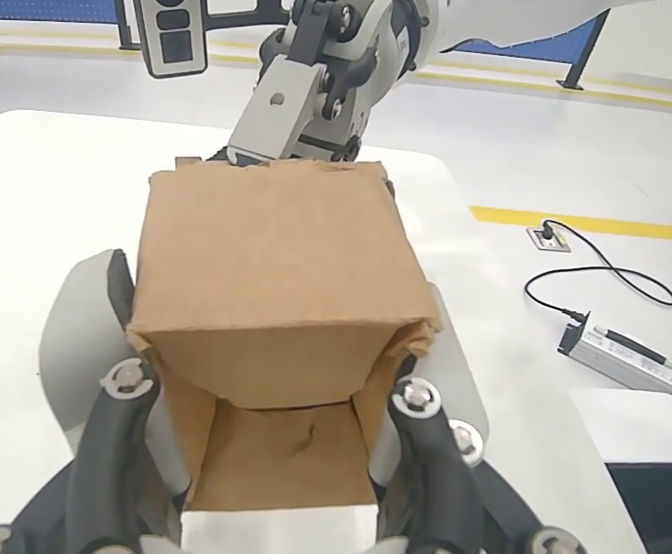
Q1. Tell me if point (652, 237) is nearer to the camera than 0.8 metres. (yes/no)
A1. no

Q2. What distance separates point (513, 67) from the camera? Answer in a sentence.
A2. Seen from the camera, point (513, 67) lies at a depth of 3.1 metres.

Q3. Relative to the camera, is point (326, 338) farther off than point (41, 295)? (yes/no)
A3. no

